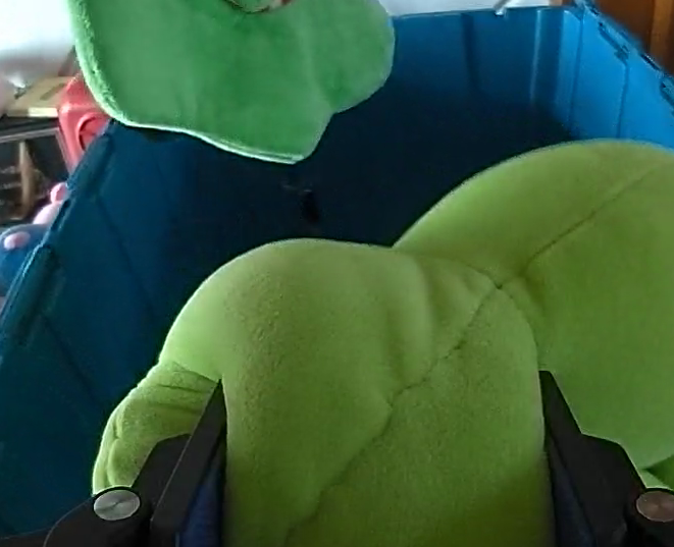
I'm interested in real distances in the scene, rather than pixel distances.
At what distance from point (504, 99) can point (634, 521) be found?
21.81 inches

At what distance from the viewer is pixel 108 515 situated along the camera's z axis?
0.080 meters

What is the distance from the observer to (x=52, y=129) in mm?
746

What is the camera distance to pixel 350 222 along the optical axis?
65.3 cm

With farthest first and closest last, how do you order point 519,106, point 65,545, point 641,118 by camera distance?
1. point 519,106
2. point 641,118
3. point 65,545

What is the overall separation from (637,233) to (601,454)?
0.140 ft

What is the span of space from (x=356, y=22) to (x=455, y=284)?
215 mm

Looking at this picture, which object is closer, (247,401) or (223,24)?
(247,401)

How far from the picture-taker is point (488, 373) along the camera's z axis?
0.099 metres

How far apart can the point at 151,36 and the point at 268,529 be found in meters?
0.174

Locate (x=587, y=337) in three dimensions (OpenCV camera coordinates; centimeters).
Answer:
(4.5, 1.2, 10.8)

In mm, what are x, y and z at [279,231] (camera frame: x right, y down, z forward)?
(-60, -43, 657)

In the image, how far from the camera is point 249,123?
0.811 ft

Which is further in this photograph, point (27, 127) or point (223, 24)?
point (27, 127)

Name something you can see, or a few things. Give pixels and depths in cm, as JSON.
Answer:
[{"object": "fat lime-green plush toy", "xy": [454, 400], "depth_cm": 9.6}]

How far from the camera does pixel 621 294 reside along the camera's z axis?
10.7 centimetres

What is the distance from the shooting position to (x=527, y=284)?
0.107 m

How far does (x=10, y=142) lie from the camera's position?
0.757m
